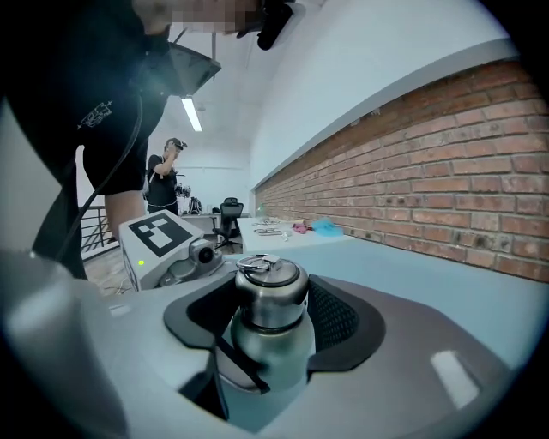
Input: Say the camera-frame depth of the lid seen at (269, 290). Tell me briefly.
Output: Approximately 7.0 centimeters.
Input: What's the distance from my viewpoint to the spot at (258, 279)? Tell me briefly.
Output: About 7.4 centimeters.
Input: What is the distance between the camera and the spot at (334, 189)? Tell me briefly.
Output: Depth: 78.7 centimeters.
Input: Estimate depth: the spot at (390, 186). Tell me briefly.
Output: Roughly 44.3 centimeters.
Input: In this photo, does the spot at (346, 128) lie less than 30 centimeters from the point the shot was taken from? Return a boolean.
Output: false
